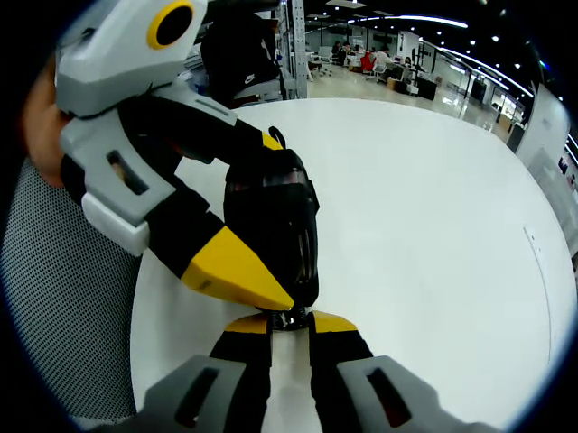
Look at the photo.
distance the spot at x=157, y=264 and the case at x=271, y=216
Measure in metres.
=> 0.146 metres
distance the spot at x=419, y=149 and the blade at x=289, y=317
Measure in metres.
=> 0.310 metres
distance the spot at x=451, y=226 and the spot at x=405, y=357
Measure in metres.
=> 0.145 metres
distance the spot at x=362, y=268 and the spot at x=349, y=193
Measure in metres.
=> 0.083 metres
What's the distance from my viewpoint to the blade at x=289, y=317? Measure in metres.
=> 0.111 metres
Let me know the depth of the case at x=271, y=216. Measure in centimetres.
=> 8.5 centimetres
